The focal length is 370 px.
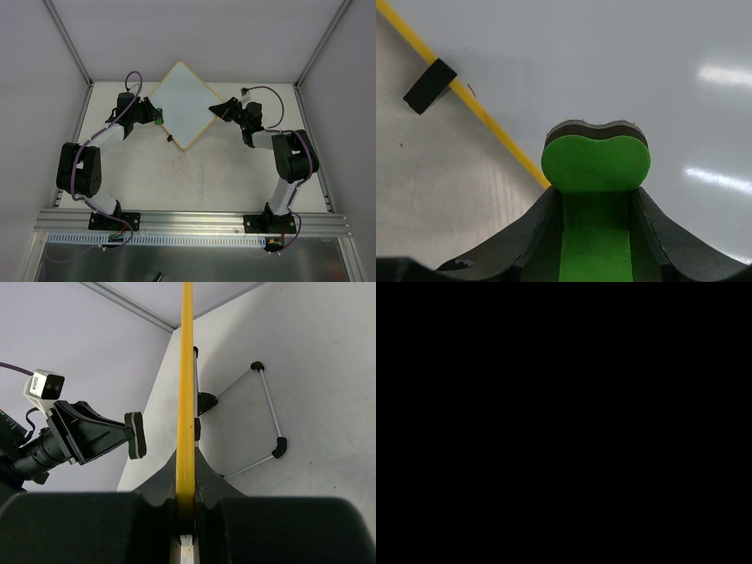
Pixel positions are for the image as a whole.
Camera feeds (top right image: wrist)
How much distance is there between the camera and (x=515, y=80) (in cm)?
25.4

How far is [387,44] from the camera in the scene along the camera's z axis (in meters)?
0.231

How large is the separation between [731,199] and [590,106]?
12.4 cm

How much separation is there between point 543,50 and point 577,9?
0.036 m

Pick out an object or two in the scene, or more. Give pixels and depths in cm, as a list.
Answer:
- green eraser (597, 167): 13.1 cm
- black clip (429, 84): 22.2 cm

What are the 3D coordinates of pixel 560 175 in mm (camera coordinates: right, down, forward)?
(-1, 12, 132)

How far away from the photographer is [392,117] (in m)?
0.230

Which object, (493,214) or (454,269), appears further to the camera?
(493,214)

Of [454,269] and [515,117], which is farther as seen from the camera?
[515,117]

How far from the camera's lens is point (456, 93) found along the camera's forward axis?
0.247 meters

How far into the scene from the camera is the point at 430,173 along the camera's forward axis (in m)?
0.238

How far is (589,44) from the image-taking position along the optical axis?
25.4 cm

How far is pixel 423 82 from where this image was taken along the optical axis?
0.730ft

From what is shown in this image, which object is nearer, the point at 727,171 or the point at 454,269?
the point at 454,269

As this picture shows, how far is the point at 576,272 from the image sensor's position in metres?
0.149

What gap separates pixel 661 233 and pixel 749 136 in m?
0.190

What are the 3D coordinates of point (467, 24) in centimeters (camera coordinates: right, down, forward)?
(-6.2, -7.6, 24.9)

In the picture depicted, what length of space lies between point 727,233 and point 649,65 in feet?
0.450
